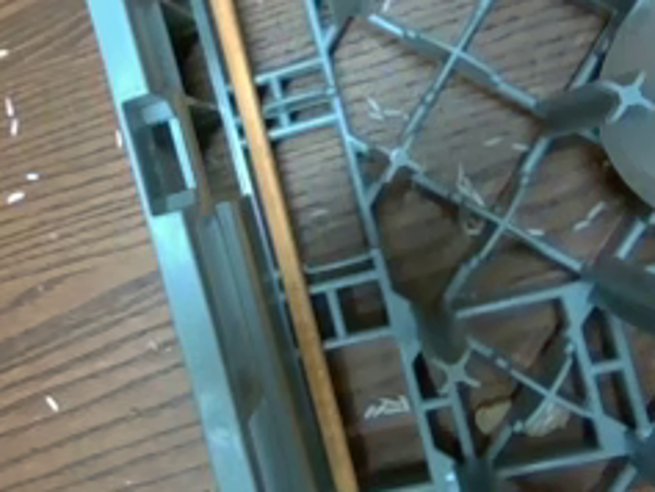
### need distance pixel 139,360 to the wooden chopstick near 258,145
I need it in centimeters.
about 9.2 cm

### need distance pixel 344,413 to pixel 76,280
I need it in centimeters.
about 10.7 cm

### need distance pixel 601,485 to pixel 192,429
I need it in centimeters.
about 13.5 cm

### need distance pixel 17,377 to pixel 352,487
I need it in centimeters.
about 12.9 cm

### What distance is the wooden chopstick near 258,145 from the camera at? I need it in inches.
about 11.5 in

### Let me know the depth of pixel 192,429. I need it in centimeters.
about 32.3 cm

